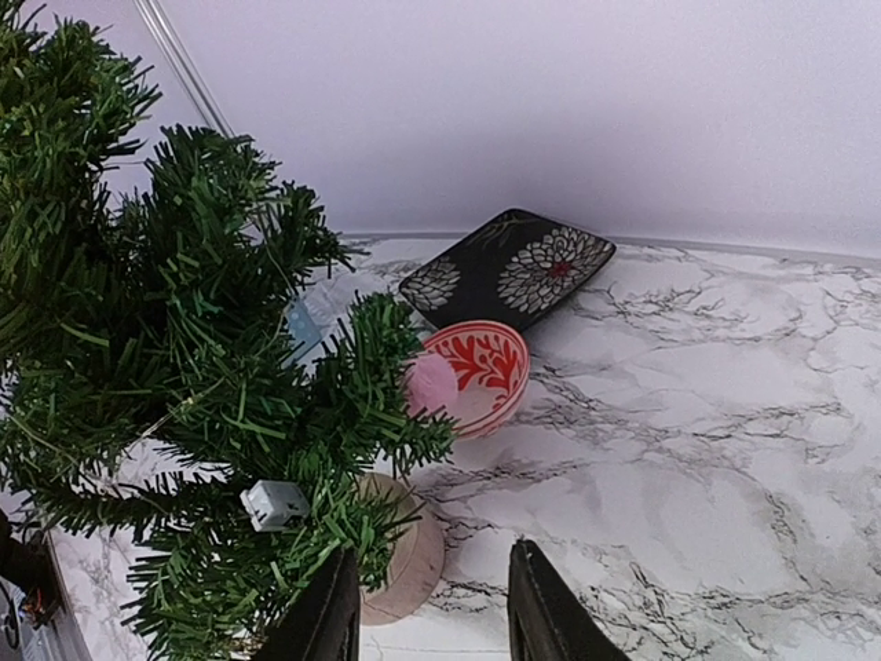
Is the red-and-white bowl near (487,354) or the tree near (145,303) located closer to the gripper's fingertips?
The tree.

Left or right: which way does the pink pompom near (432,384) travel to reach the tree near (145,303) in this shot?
Left.

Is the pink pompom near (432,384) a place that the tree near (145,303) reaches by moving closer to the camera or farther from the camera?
Farther.

